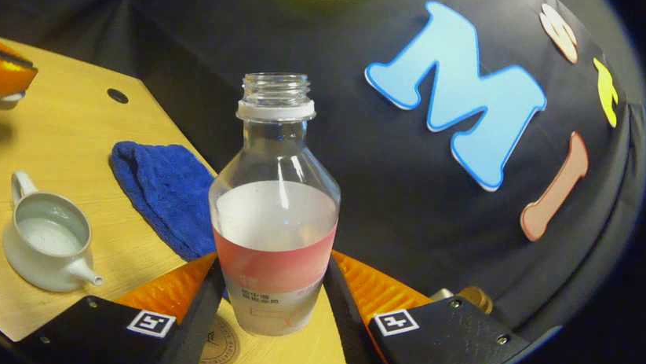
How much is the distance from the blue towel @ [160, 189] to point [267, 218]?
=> Roughly 0.263 meters
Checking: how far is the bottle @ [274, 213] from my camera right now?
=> Roughly 0.082 meters
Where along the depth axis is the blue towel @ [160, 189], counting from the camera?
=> Roughly 0.269 meters
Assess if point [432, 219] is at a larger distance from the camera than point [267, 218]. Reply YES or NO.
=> YES
